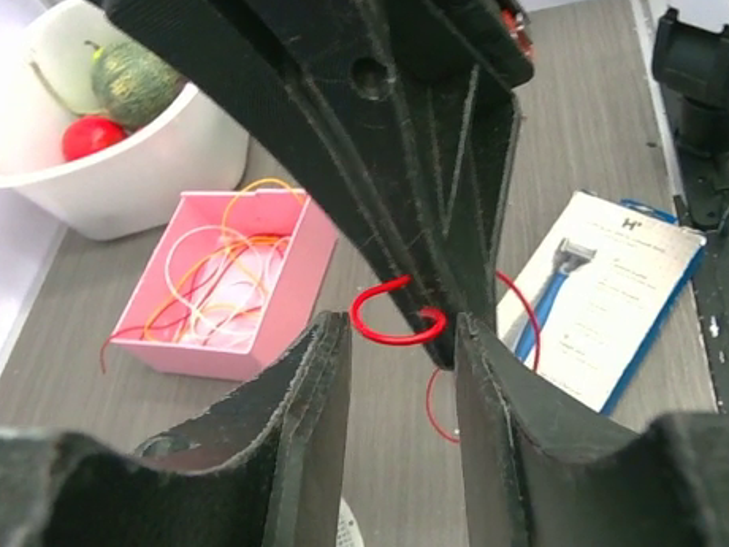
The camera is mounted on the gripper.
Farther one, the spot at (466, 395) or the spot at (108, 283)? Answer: Looks like the spot at (108, 283).
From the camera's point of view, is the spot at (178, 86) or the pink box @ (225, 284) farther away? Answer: The spot at (178, 86) is farther.
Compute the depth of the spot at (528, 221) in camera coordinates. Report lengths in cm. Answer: Depth: 57.0 cm.
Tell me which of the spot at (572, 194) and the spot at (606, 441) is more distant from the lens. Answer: It's the spot at (572, 194).
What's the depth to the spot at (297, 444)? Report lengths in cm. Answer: Roughly 7.8 cm from the viewpoint.
